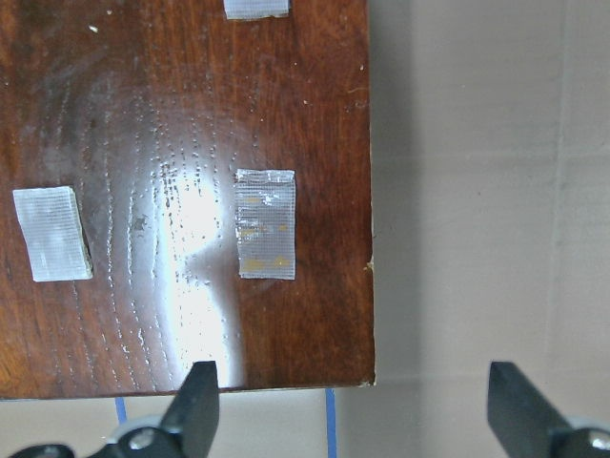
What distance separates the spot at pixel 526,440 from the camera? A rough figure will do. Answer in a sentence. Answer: The range from the camera to the spot at pixel 526,440 is 12cm.
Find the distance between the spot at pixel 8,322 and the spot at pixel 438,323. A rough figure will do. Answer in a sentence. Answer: The spot at pixel 8,322 and the spot at pixel 438,323 are 39cm apart.
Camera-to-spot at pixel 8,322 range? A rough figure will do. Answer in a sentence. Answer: The picture puts the spot at pixel 8,322 at a depth of 25cm.
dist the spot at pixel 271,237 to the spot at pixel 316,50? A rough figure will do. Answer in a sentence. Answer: The segment joining the spot at pixel 271,237 and the spot at pixel 316,50 has a length of 10cm.
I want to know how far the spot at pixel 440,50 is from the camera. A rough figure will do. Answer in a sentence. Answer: The camera is separated from the spot at pixel 440,50 by 41cm.
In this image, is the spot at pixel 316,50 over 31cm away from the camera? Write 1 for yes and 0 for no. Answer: 0
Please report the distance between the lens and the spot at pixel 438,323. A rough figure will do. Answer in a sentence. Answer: From the viewpoint of this photo, the spot at pixel 438,323 is 48cm away.
